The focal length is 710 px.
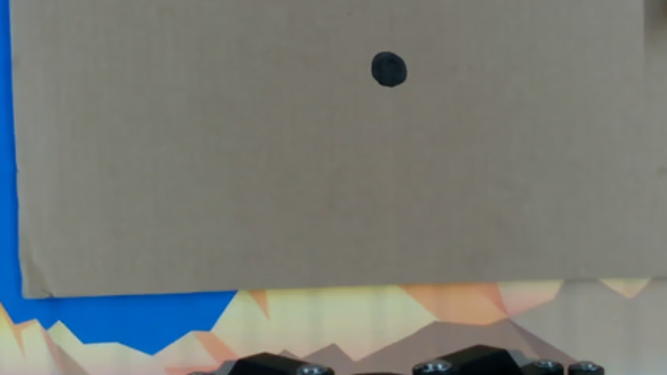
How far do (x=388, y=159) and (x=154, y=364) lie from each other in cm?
19.3

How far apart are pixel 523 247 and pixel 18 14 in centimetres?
34.2

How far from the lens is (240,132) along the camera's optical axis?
0.442 m

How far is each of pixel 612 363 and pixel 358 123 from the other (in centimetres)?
21.8

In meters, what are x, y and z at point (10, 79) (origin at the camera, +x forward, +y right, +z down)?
(0.449, -0.198, -0.067)

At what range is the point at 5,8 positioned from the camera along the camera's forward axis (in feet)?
1.470

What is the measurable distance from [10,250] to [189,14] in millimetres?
182

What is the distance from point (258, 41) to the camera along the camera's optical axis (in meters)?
0.440

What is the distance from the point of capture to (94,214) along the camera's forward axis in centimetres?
44.8

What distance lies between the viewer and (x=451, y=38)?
0.435 m

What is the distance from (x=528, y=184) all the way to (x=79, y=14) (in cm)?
29.5

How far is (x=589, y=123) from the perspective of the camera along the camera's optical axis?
0.431m

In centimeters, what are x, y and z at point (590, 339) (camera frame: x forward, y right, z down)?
(43.6, 16.1, 9.5)

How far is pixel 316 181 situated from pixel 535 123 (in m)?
0.141

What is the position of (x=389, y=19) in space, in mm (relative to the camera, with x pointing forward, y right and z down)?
(436, 35, -104)

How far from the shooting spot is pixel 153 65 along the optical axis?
1.454 ft

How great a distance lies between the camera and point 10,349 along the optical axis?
17.91 inches

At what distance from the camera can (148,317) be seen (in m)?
0.449
